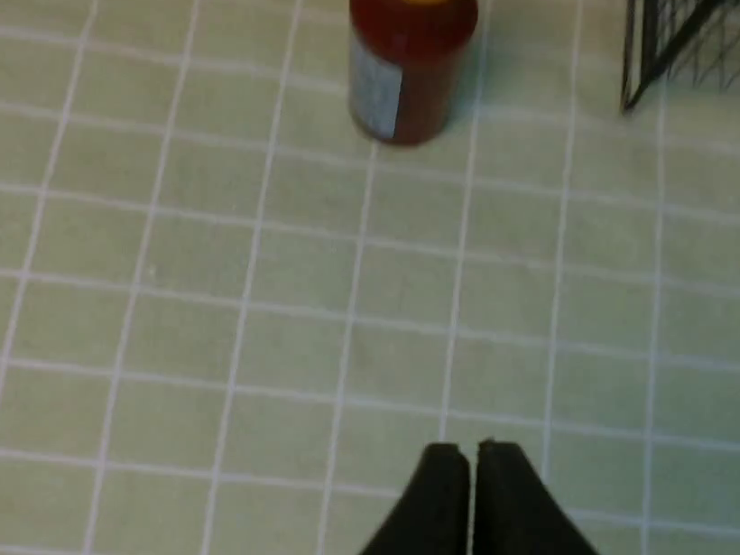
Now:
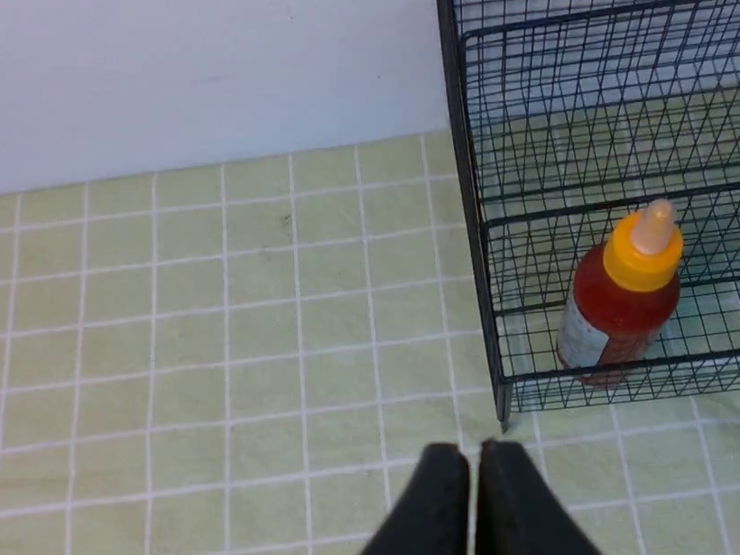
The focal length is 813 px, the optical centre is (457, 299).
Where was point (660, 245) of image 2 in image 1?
out of view
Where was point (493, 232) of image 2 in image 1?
out of view
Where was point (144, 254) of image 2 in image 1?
out of view
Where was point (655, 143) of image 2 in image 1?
out of view
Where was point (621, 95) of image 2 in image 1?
out of view
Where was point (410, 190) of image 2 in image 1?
out of view
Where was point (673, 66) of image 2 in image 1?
out of view
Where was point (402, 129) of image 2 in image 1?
out of view
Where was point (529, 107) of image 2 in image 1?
out of view
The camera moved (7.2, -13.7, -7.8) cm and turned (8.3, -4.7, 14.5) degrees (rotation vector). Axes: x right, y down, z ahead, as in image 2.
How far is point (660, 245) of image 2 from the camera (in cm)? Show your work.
Match in image 1: out of view, so can't triangulate
Estimated depth ≈ 33.7 cm
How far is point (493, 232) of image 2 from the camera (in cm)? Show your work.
Match in image 1: out of view, so can't triangulate
Estimated depth ≈ 54.8 cm
